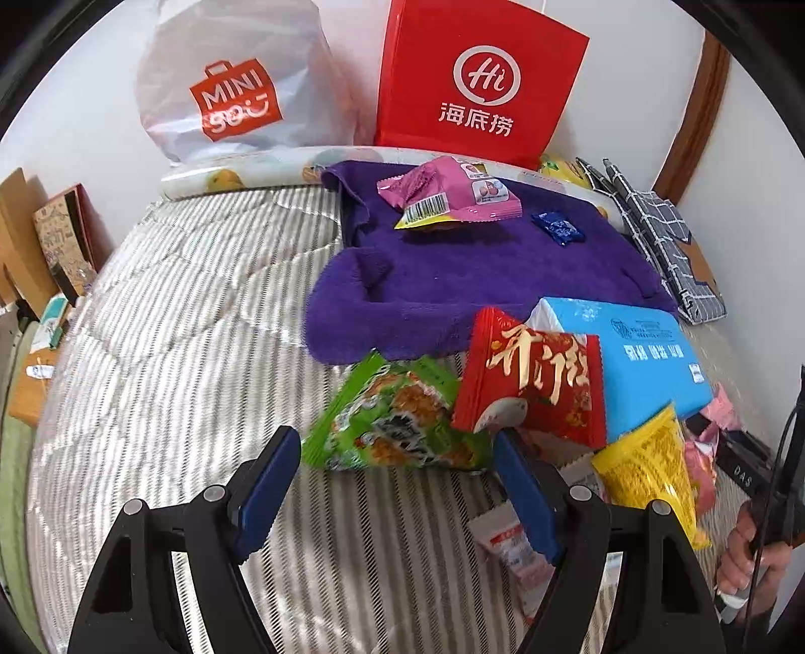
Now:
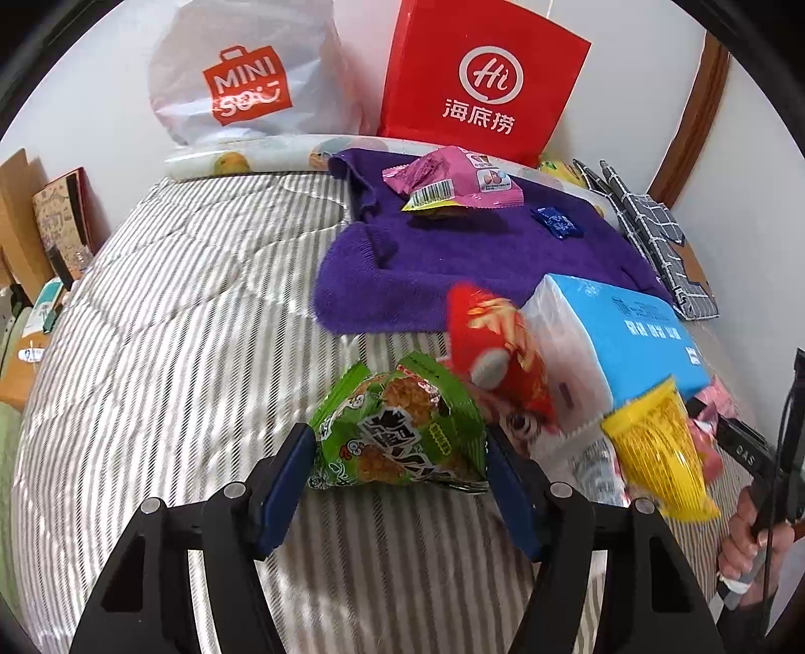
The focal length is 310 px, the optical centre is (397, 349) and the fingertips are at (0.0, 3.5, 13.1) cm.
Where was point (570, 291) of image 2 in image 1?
[567, 316]
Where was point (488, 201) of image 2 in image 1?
[484, 213]
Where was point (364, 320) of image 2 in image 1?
[355, 350]
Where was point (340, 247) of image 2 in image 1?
[330, 276]
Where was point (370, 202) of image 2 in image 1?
[363, 220]
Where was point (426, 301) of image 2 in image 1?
[418, 330]
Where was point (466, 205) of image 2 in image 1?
[461, 219]
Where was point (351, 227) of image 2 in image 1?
[342, 253]
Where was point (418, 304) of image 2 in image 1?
[409, 333]
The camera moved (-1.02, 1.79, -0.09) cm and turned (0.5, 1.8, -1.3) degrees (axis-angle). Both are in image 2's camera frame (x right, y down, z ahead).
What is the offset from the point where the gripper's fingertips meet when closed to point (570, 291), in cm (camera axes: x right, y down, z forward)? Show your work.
Same point in image 1: (567, 316)
Lens distortion: too large to triangulate
Depth by eye ≈ 14.9 cm
Right of the camera ≈ 9.5 cm
Down from the camera ≈ -3.2 cm
From the fingertips = (right, down, depth) - fingertips = (9.5, -3.2, 14.9) - (0.0, 3.5, 13.1) = (9.5, -6.7, 1.8) cm
Is that point where the fingertips would close? no
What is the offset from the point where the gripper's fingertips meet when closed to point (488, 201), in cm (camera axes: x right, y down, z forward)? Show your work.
Same point in image 1: (484, 213)
Lens distortion: too large to triangulate
Depth by eye ≈ 22.5 cm
Right of the camera ≈ 7.4 cm
Down from the camera ≈ -12.2 cm
From the fingertips = (right, down, depth) - fingertips = (7.4, -12.2, 22.5) - (0.0, 3.5, 13.1) = (7.4, -15.7, 9.4) cm
Is that point where the fingertips would close? no
